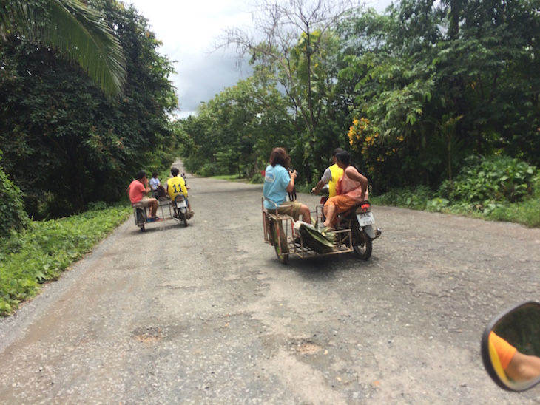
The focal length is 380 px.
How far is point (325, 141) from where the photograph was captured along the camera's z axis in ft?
60.7

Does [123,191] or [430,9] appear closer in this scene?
[430,9]

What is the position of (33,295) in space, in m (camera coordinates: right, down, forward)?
(-3.21, 1.27, 5.19)

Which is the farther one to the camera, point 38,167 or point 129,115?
point 129,115

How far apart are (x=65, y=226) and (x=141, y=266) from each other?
4.51 meters

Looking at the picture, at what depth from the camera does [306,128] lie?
22156 millimetres

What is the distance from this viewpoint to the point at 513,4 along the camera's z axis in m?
10.5

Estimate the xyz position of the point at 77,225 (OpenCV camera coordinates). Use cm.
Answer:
(-517, 63, 1027)

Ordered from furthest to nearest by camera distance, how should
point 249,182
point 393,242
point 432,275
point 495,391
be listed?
point 249,182, point 393,242, point 432,275, point 495,391

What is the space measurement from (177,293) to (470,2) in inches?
456

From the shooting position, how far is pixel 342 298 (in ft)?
14.2

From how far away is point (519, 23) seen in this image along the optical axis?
1047 centimetres

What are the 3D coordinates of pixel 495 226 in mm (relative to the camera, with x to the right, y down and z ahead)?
(4540, 483, 7688)

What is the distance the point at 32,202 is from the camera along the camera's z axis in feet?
48.9

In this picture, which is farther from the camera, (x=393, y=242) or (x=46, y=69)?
(x=46, y=69)

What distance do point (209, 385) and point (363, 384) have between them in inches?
43.8

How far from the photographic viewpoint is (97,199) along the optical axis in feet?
58.7

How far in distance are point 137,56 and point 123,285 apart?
14546 mm

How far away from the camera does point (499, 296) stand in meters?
4.07

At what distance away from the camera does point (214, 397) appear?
2674 millimetres

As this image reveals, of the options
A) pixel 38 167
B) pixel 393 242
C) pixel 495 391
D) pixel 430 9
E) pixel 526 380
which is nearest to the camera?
pixel 526 380

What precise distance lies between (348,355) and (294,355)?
0.43m

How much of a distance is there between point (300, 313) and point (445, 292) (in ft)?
5.55
